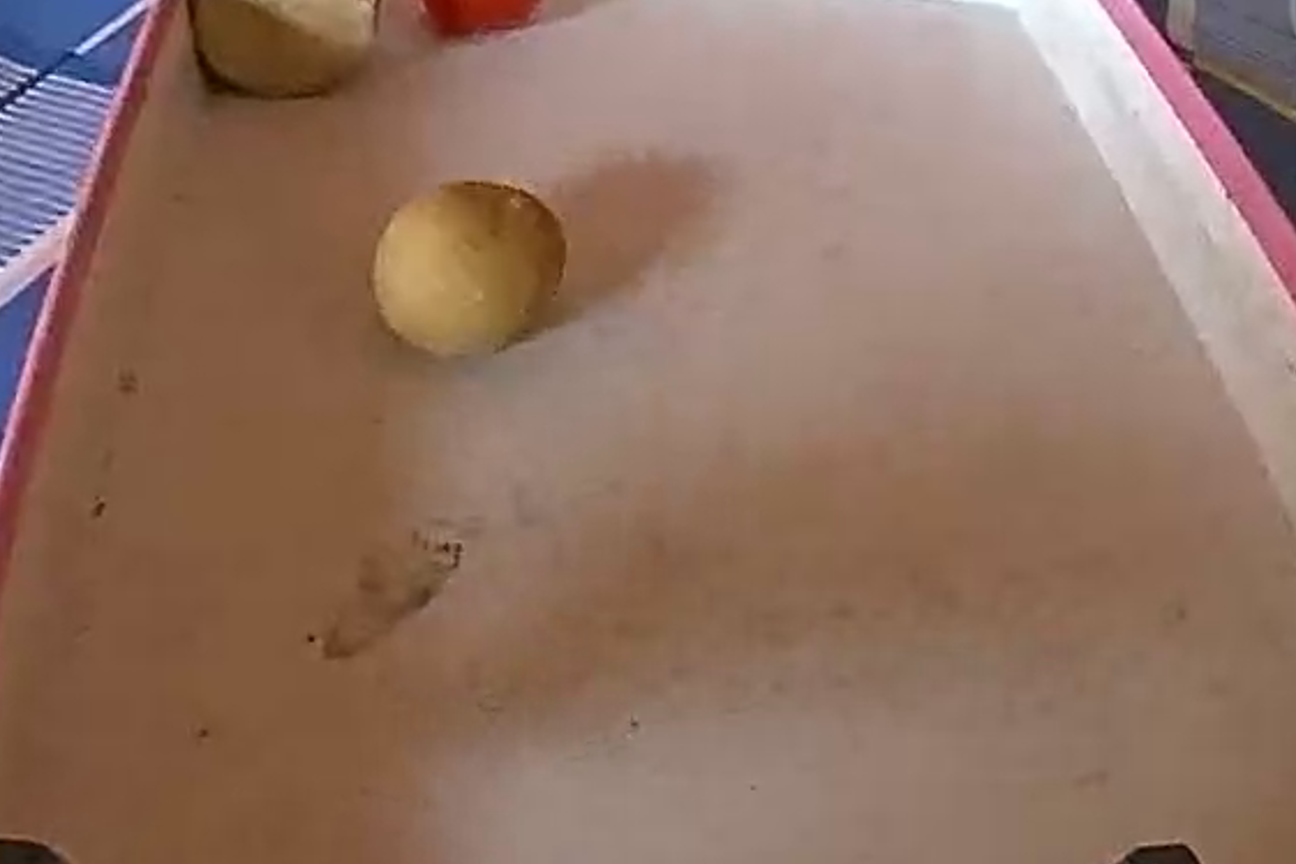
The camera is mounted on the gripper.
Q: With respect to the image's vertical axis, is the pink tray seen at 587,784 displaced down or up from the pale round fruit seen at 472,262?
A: down
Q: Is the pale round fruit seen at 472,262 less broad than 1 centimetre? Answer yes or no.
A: no
